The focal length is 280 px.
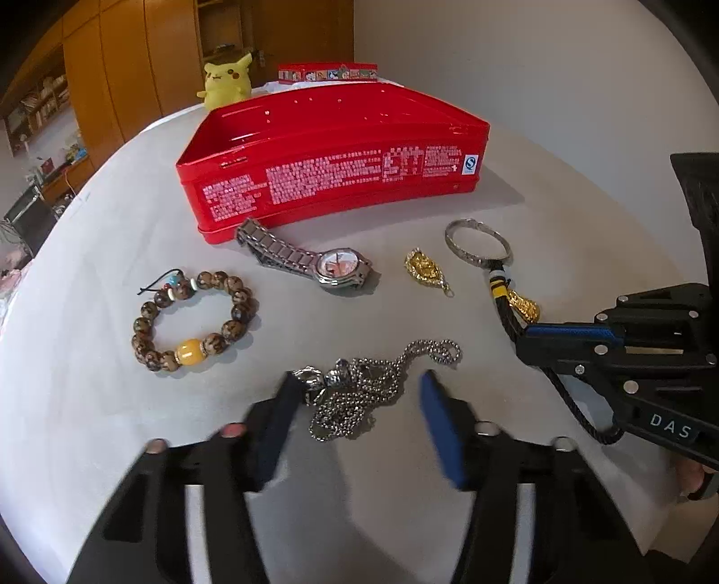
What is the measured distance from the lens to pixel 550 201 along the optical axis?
0.23m

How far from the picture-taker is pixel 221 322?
0.14 meters

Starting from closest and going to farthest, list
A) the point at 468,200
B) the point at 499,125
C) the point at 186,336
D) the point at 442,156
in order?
the point at 186,336, the point at 442,156, the point at 468,200, the point at 499,125

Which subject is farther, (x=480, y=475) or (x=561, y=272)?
(x=561, y=272)

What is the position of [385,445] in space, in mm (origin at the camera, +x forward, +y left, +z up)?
(105, -11, -58)

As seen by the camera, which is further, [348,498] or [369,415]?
[369,415]

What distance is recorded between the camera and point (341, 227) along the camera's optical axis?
19.0 centimetres

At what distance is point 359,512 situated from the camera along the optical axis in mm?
87

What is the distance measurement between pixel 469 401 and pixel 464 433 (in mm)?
46

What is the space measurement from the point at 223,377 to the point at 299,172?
0.14 m

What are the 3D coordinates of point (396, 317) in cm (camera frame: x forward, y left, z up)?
(14.4, -1.9, -0.6)

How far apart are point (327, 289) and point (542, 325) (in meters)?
0.12

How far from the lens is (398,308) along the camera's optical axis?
0.15 meters

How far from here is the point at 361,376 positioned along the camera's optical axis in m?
0.12

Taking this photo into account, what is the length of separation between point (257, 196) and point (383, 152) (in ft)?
0.31

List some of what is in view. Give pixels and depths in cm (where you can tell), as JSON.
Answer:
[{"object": "watch", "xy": [315, 265], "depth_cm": 15.9}, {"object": "red tin", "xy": [333, 175], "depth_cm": 17.8}, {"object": "chain", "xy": [360, 391]}]

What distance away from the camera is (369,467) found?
0.326 ft

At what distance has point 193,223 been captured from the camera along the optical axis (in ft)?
0.66
